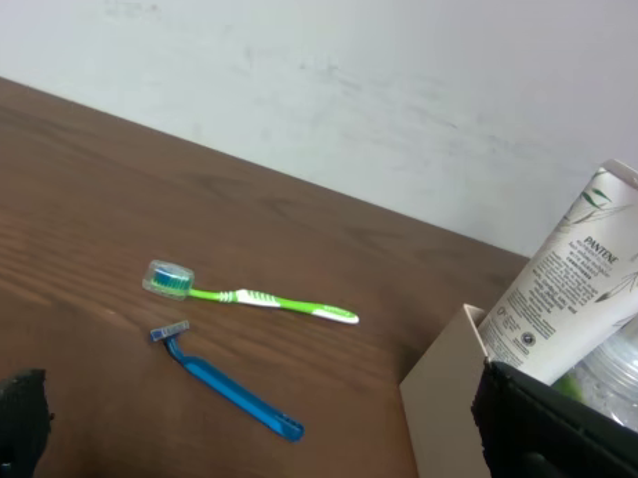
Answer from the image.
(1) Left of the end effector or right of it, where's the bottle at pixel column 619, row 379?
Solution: right
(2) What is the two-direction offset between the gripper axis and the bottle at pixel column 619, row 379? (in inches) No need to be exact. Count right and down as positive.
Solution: [+8, +4]
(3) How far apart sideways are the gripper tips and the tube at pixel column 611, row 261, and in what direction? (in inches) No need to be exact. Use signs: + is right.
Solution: +7
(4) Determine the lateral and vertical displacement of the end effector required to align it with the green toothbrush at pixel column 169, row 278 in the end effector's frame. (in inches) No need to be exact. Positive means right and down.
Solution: [-3, +4]
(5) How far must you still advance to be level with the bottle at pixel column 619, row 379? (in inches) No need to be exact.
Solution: 4
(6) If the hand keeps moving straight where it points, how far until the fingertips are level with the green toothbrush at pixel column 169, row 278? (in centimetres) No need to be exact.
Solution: 22
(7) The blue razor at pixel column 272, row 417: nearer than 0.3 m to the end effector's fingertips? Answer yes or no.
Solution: Yes
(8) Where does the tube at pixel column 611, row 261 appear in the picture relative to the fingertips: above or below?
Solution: Above
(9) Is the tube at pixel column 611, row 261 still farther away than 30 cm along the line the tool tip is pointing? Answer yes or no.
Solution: No
